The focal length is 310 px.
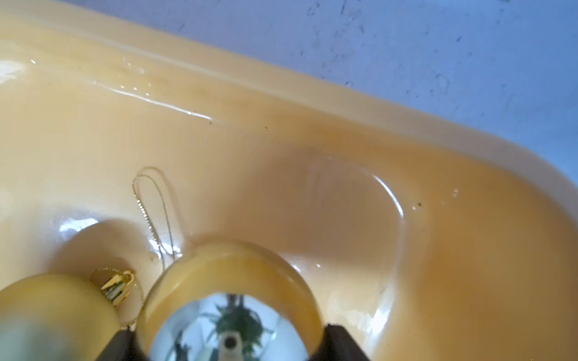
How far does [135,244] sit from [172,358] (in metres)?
0.08

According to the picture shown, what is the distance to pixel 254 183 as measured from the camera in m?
0.14

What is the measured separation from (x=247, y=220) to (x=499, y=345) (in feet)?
0.30

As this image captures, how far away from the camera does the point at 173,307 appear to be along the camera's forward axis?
79mm

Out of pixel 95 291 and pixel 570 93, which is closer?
pixel 95 291

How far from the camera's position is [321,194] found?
143 millimetres

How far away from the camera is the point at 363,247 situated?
0.490ft

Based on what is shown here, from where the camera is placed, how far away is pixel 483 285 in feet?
0.39

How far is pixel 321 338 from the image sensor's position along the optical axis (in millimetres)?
89

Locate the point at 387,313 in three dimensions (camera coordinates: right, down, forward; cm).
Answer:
(4.2, 5.6, 15.4)

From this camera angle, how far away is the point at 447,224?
13.6 centimetres

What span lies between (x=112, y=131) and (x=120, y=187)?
0.076ft

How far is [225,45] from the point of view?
12.6 centimetres

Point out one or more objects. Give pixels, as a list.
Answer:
- shiny gold bauble (228,281)

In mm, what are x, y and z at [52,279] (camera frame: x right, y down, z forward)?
(-93, 37, 108)

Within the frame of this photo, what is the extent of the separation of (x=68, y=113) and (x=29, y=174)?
0.03m

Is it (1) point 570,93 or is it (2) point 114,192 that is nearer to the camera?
(2) point 114,192

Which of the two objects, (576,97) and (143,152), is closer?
(143,152)
